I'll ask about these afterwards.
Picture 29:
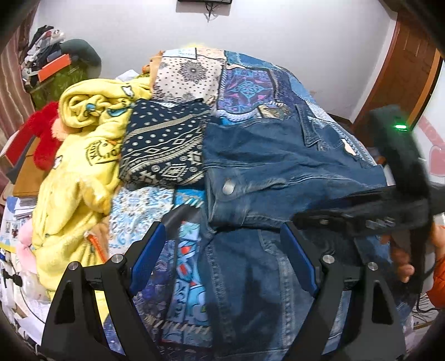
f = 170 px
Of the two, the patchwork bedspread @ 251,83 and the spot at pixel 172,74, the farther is the patchwork bedspread @ 251,83.
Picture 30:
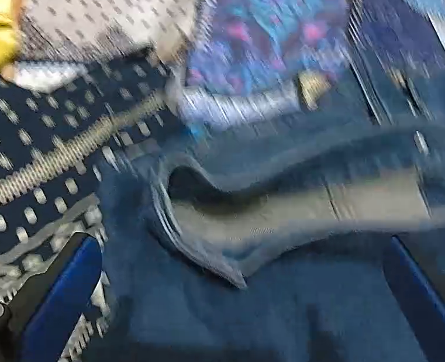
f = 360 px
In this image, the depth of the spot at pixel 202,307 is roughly 21.2 centimeters.
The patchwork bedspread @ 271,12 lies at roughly 38.9 centimeters from the camera.
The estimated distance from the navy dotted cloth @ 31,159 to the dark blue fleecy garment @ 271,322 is 22.0 centimeters.
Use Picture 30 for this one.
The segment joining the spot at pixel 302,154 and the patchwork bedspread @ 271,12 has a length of 22.4 centimeters.
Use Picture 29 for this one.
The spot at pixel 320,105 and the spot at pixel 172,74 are 189.1 centimeters apart.
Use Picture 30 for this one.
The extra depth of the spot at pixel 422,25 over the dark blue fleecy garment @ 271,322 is 25.7 centimeters.
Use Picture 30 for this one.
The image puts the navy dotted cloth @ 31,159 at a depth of 26.5 centimeters.
